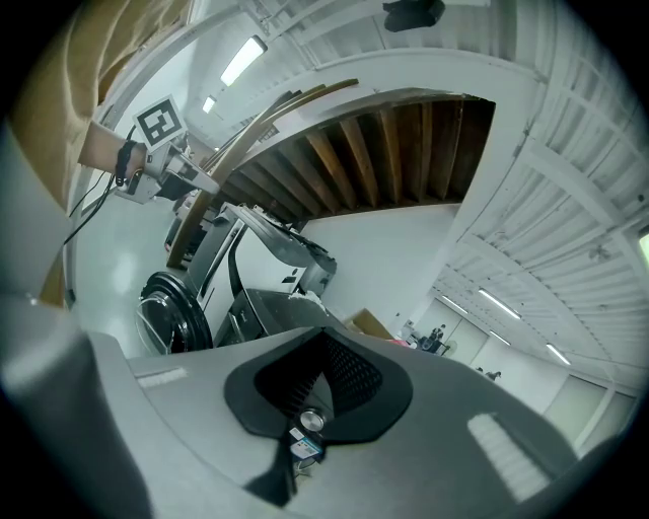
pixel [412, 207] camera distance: 1633 millimeters
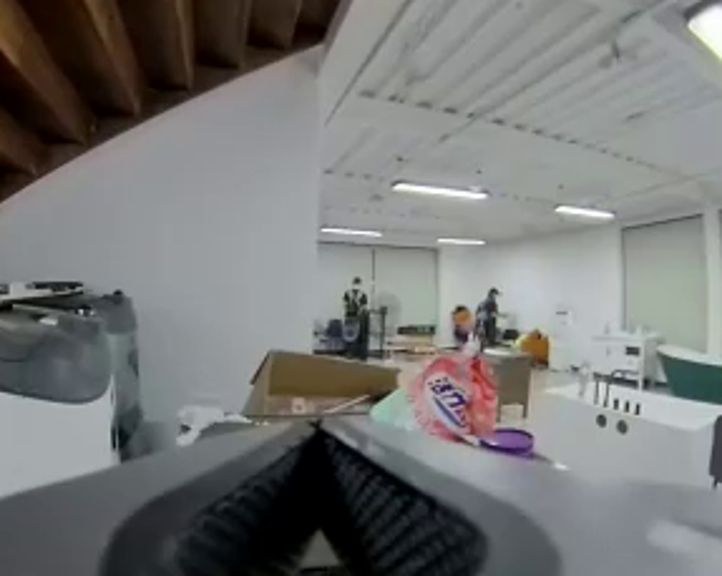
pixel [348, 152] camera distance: 3637 millimeters
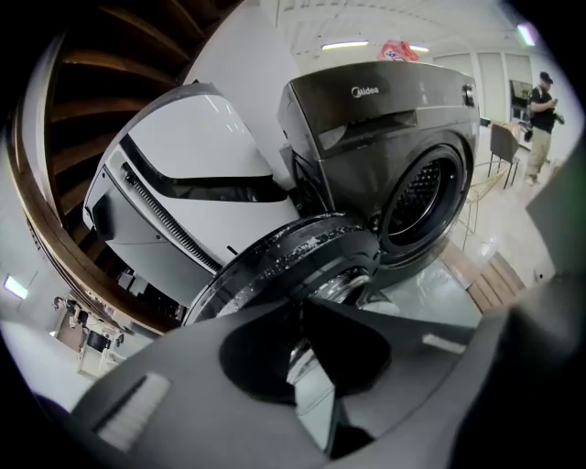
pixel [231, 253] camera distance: 414 millimeters
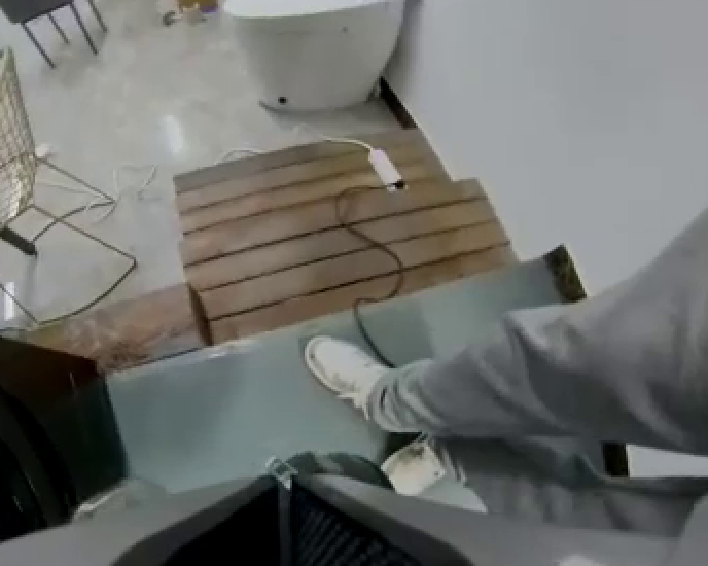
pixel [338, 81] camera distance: 1195 millimeters
